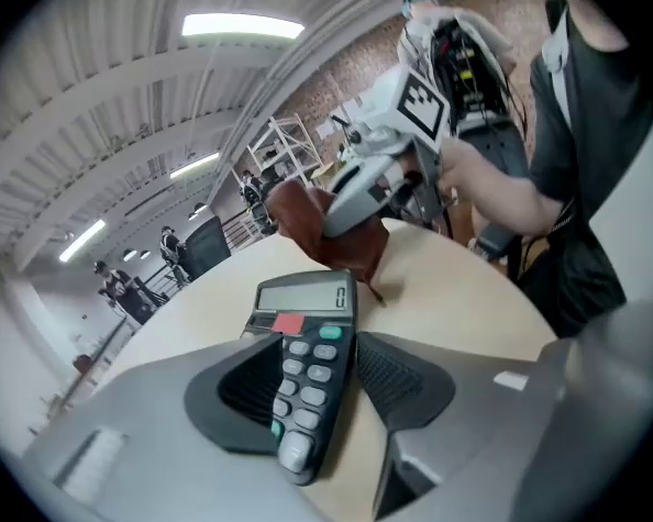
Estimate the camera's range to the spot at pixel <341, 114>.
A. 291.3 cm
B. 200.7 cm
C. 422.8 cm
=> B
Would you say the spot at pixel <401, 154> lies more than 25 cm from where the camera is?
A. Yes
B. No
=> B
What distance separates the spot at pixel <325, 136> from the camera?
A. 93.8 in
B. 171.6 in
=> A
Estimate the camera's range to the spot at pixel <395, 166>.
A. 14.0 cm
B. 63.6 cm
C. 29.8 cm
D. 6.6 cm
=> A
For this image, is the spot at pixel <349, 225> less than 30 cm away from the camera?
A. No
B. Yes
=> B
